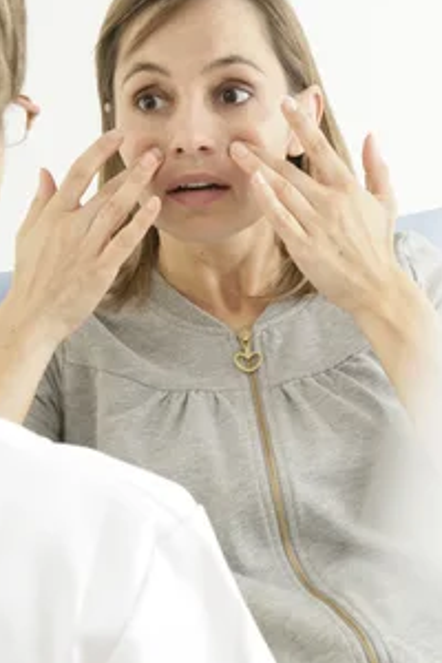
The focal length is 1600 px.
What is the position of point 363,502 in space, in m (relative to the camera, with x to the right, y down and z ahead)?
(0.12, 0.14, 1.31)

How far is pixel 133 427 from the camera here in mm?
1351

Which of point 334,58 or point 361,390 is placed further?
point 334,58

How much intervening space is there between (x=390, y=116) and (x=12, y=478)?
174 centimetres

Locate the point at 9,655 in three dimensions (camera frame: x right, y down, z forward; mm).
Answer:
(-79, 121, 601)

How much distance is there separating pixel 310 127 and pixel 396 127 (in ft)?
2.86

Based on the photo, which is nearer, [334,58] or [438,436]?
[438,436]

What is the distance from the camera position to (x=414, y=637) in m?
1.20

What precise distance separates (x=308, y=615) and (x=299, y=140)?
17.0 inches

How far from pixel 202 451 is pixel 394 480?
0.53 feet

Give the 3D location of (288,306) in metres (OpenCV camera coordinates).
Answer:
(0.06, -0.02, 1.42)

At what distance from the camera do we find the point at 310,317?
4.65ft

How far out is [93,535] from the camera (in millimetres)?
621

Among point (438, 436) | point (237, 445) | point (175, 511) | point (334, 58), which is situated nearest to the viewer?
point (175, 511)

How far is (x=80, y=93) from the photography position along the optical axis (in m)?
2.63

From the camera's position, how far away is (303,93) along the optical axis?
1.49 meters

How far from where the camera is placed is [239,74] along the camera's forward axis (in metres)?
1.44

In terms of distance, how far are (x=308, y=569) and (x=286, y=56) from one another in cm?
51

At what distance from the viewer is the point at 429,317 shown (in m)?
1.27

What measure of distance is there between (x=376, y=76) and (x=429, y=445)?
133 cm

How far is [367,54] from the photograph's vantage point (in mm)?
2392

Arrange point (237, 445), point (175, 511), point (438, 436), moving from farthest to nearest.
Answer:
point (237, 445) → point (438, 436) → point (175, 511)
